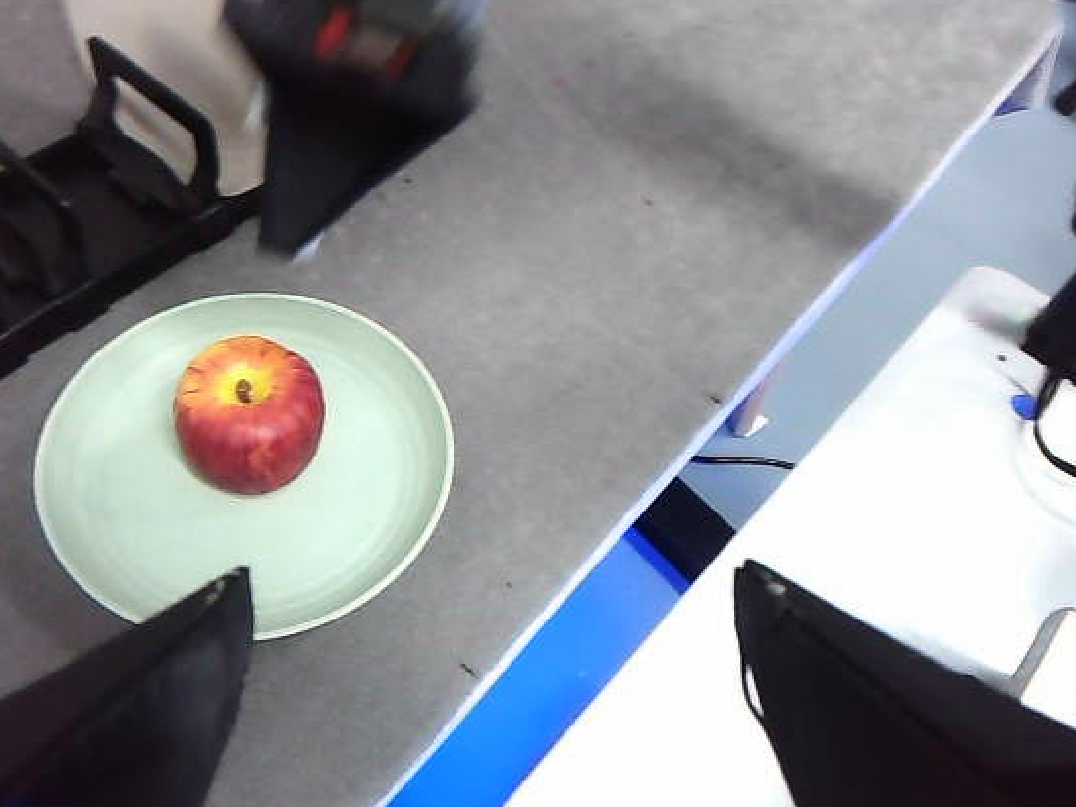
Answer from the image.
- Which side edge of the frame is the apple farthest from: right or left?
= right
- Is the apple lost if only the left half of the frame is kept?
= no
